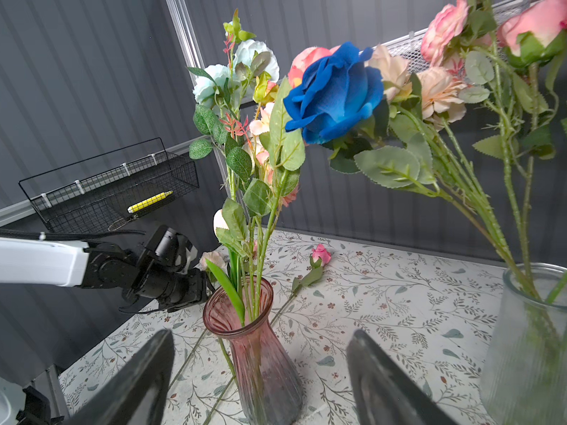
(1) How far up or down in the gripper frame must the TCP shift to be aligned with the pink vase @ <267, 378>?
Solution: Down: 26.1cm
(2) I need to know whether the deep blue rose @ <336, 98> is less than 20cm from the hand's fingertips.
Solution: Yes
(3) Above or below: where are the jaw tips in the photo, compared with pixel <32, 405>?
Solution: Above
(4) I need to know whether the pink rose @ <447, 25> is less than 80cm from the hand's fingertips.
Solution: Yes
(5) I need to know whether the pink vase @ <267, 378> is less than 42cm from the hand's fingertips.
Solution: Yes
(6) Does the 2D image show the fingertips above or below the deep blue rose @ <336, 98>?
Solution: Below
